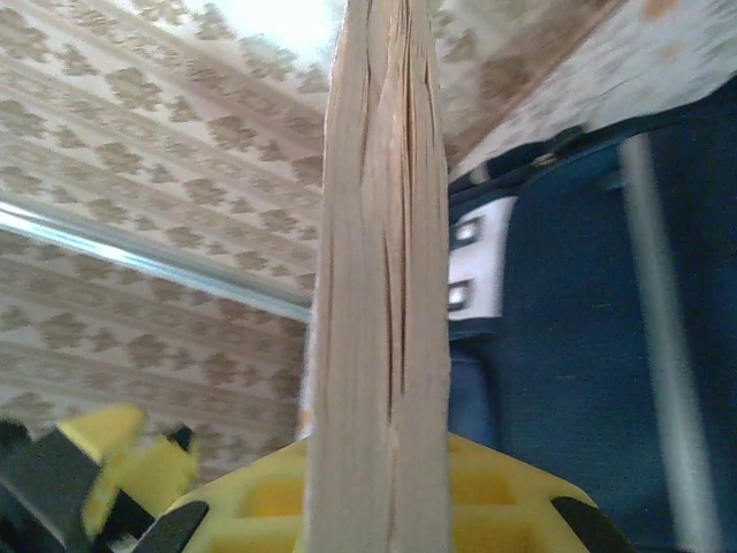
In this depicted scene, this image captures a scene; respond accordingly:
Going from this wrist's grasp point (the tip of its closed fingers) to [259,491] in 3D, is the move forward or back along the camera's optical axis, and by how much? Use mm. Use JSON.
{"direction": "back", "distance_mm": 26}

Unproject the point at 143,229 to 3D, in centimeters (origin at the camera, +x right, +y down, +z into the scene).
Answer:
(-43.0, -8.7, 84.0)

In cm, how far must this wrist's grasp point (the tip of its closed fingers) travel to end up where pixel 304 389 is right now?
88.3

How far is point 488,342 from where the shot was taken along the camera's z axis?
31.3 cm

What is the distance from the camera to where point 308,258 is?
0.91 meters

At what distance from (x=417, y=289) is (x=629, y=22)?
0.54 meters

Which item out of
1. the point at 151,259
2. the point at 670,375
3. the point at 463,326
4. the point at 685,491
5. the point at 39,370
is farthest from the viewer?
the point at 151,259

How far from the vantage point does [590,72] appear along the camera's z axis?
48.2 centimetres

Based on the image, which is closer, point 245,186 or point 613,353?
point 613,353

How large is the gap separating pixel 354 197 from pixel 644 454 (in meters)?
0.22

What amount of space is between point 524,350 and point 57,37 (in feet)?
2.13

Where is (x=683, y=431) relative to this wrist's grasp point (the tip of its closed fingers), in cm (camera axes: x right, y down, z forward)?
(14.1, 3.5, 11.0)

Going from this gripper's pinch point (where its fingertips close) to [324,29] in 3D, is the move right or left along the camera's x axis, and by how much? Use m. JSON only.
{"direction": "left", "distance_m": 0.059}

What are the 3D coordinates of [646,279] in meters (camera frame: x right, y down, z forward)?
(0.148, 0.002, 0.240)

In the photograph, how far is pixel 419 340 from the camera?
6.3 centimetres

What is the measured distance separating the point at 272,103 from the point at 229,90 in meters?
0.06

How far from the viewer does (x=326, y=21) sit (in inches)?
20.81

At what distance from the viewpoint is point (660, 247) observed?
0.786ft

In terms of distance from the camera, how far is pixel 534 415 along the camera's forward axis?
0.874 feet

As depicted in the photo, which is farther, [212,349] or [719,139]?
[212,349]

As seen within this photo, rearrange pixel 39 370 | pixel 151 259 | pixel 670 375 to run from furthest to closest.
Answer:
1. pixel 151 259
2. pixel 39 370
3. pixel 670 375

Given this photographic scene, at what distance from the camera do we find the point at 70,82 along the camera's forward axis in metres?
0.60

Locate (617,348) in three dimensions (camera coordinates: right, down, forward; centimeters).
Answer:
(13.3, 3.9, 24.1)

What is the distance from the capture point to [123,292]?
839mm

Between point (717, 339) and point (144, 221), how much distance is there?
85.5cm

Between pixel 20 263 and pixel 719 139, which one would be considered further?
pixel 20 263

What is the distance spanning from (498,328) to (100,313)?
0.75 meters
